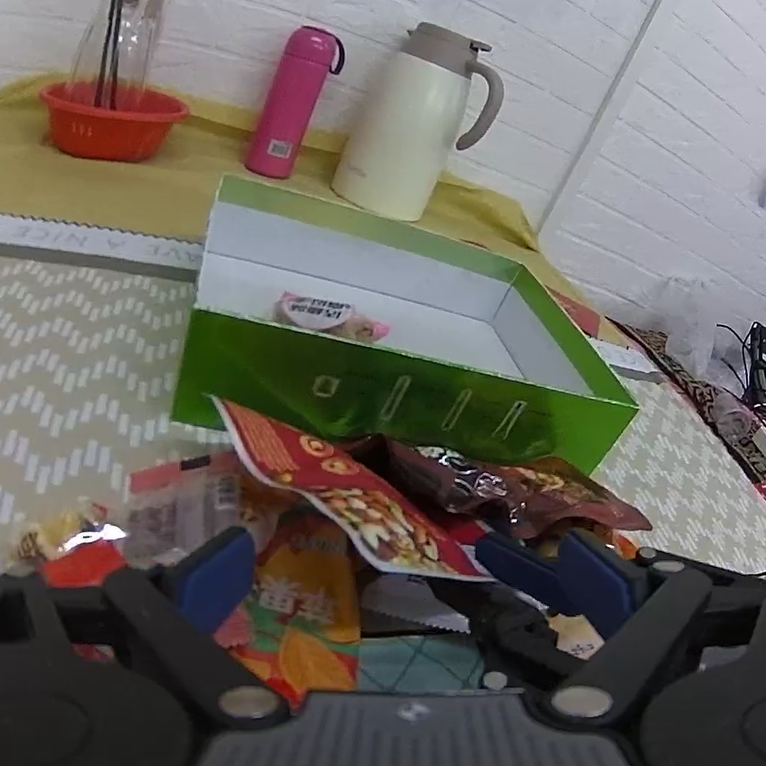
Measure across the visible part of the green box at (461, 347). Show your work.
Physical span ~ 30.3 cm
Edge pixels: (196, 296), (617, 378)
Span in pixels = sqrt((617 - 196)**2 + (378 - 296)**2) = 429 px
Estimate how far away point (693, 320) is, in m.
1.049
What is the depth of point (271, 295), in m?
0.417
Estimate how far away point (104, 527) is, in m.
0.181
